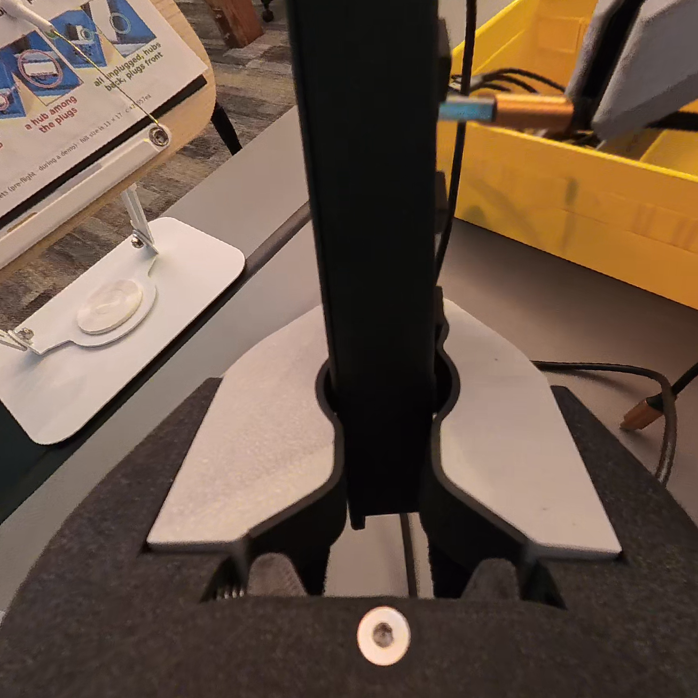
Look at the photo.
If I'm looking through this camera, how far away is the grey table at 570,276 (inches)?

12.1

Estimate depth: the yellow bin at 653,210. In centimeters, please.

22.8

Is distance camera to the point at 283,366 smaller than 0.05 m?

No.

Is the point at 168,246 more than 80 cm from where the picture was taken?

No.

